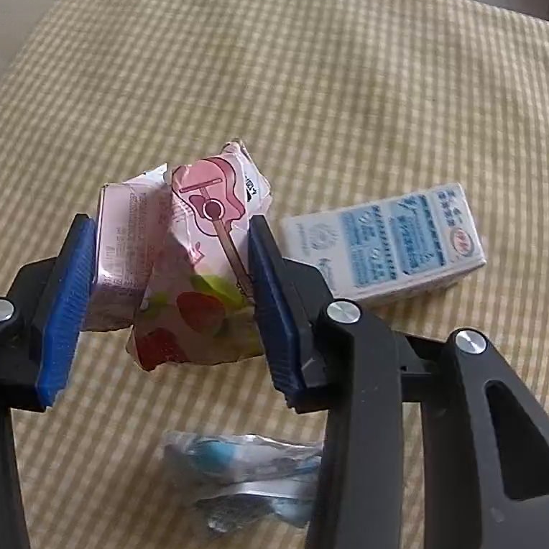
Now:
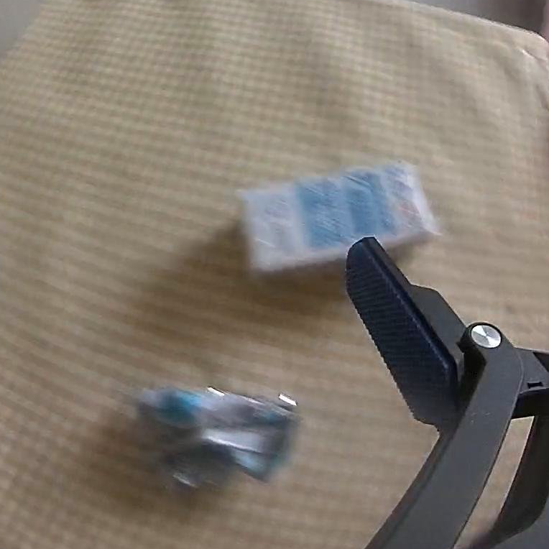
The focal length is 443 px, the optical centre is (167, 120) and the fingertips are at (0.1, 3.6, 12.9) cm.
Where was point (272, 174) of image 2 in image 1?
[309, 193]
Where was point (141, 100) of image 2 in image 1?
[164, 108]
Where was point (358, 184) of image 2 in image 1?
[408, 209]
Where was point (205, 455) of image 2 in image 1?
[238, 504]
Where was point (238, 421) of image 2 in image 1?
[274, 471]
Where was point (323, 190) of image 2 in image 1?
[371, 218]
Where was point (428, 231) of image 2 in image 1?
[480, 260]
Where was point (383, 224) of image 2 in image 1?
[435, 254]
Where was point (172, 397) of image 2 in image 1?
[203, 445]
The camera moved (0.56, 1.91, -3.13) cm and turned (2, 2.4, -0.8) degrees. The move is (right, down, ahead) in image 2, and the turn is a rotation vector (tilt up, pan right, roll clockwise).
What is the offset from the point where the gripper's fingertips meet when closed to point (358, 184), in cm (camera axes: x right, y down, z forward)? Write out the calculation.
Same point in image 1: (408, 209)
Lens distortion: too large to triangulate
Estimated depth ≈ 24.3 cm
Right of the camera ≈ 11.4 cm
Down from the camera ≈ 3.8 cm
Offset = (right, down, depth) − fingertips = (11.4, 3.8, 24.3) − (0.1, 3.6, 12.9) = (11.3, 0.2, 11.4) cm
Is that point where the fingertips would close? no
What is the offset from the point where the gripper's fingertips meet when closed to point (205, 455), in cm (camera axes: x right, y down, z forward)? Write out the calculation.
Same point in image 1: (238, 504)
Lens distortion: too large to triangulate
Estimated depth ≈ 16.9 cm
Right of the camera ≈ 1.9 cm
Down from the camera ≈ 16.3 cm
Offset = (right, down, depth) − fingertips = (1.9, 16.3, 16.9) − (0.1, 3.6, 12.9) = (1.8, 12.7, 4.0) cm
Is that point where the fingertips would close? no
